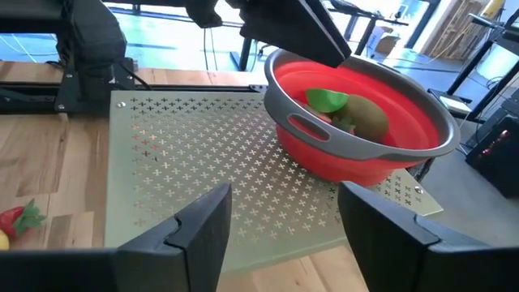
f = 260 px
What horizontal-and-vertical displacement aligns the gripper with the red strawberry at (22, 218)? Answer: 28.6 centimeters left, then 12.5 centimeters down
please estimate depth for the red strawberry at (22, 218) Answer: 29.4 centimeters
